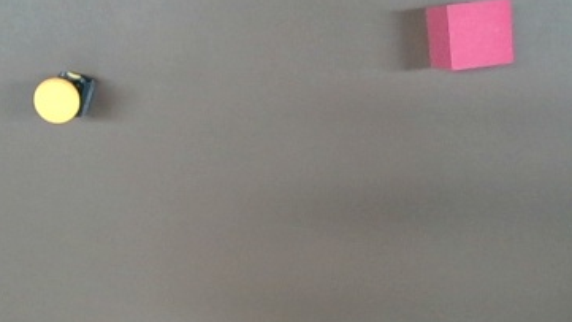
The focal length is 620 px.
How wide is the red cube seen at x=469, y=34, for grasping purposes? Tell me briefly.
Just about 3.0 inches.
depth of the red cube seen at x=469, y=34
Tell me briefly.
21.9 inches from the camera.
